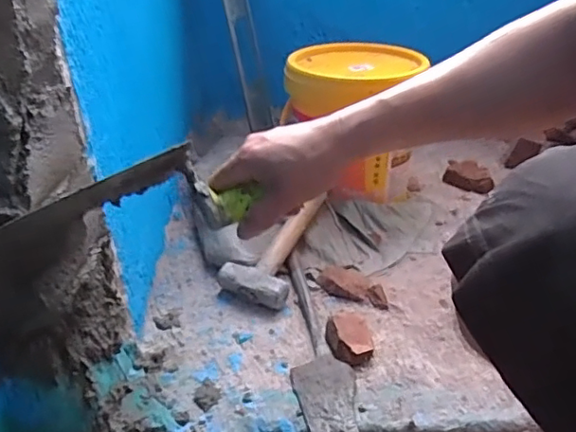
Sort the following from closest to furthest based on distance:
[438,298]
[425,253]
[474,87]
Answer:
[474,87]
[438,298]
[425,253]

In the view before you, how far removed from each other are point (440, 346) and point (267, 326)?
23.0 cm

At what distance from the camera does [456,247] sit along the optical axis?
0.851ft

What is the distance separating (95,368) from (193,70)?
0.706 m

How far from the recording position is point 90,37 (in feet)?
1.949

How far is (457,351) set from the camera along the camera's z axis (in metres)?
0.729

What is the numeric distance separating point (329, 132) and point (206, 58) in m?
0.751

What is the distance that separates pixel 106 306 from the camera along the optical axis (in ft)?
2.036

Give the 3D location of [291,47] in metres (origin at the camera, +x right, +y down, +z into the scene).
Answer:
(0.007, -0.374, 1.255)

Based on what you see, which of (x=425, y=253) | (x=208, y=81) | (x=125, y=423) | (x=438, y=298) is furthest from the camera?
(x=208, y=81)

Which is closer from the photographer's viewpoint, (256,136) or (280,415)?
(256,136)

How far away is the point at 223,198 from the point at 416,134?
178mm

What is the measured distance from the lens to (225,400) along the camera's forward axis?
26.23 inches

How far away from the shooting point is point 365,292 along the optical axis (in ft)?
2.674

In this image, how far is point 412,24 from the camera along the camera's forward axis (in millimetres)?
1278

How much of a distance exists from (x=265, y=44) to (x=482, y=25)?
1.629 ft

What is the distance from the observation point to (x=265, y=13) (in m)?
1.198

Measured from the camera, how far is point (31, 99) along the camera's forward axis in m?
0.463

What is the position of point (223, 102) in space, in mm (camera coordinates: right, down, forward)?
(-147, -256, 1276)

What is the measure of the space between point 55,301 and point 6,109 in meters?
0.184

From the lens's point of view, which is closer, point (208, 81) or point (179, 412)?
point (179, 412)

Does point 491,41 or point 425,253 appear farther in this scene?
point 425,253

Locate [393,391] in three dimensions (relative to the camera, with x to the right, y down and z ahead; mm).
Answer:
(126, 210, 675)
